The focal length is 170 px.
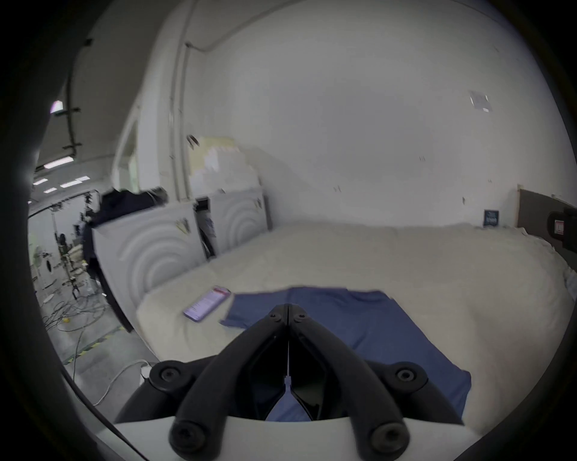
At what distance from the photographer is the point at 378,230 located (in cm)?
83.4

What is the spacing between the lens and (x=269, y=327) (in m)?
0.078

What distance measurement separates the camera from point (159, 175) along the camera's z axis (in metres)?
1.319

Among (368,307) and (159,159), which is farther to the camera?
(159,159)

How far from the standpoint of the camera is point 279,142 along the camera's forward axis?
126.1 cm

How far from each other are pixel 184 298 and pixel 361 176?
1.201 meters

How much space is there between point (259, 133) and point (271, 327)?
1.542 m

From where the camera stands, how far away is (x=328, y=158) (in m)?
1.140

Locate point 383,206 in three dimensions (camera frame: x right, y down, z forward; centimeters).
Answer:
(66.5, -17.3, 107.0)

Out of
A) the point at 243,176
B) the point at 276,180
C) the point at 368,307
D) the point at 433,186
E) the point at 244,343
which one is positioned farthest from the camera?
the point at 276,180

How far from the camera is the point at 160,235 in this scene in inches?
26.33

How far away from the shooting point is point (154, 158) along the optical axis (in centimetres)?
123.7

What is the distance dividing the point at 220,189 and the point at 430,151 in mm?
1454

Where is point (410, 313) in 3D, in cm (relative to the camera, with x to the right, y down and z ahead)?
(29.6, 20.2, 31.2)

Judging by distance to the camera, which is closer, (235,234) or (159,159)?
(235,234)

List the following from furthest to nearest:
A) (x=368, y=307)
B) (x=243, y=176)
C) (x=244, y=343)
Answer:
1. (x=243, y=176)
2. (x=368, y=307)
3. (x=244, y=343)

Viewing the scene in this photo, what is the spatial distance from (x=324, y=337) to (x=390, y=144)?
124.0cm

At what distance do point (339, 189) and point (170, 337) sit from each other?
1234 mm

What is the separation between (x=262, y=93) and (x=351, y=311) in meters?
1.646

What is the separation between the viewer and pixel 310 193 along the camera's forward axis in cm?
128.7

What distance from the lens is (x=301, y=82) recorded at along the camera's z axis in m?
0.998

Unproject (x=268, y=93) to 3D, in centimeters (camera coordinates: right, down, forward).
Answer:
(-17.5, -117.0, 113.6)

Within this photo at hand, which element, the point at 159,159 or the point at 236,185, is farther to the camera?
the point at 159,159
